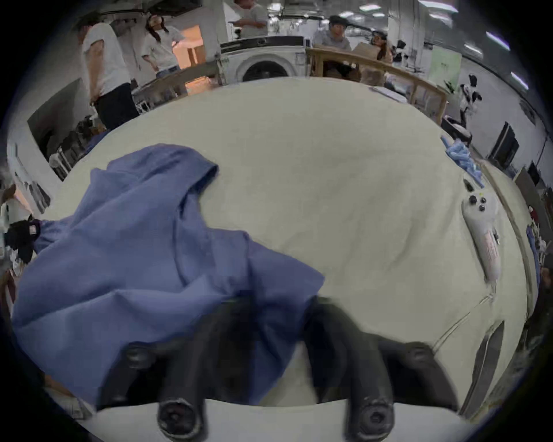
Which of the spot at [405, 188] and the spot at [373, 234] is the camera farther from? spot at [405, 188]
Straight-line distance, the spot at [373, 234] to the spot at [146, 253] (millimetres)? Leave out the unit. 191
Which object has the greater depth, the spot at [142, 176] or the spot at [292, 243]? spot at [142, 176]
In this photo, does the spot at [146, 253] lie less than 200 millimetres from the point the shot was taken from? Yes.
